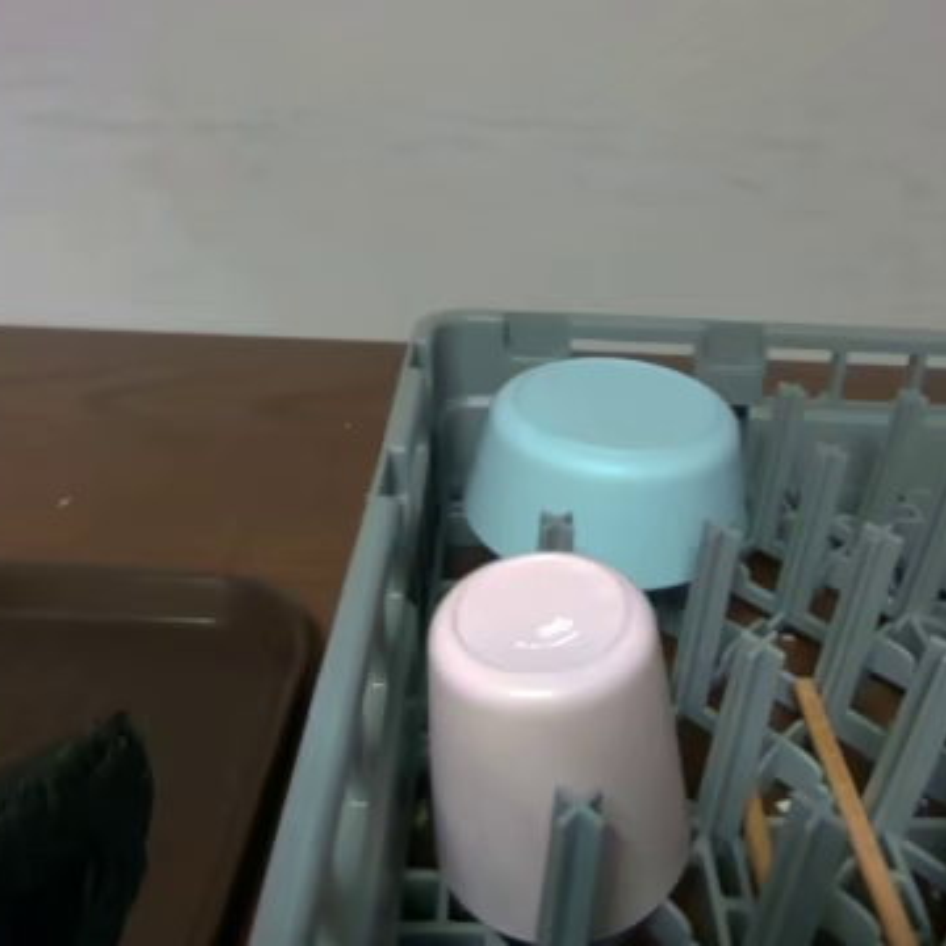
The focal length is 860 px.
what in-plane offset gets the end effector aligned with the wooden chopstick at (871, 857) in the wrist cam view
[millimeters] 96 to the right / 137 down
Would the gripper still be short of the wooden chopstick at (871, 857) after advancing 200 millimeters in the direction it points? no
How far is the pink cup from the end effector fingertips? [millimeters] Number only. 99
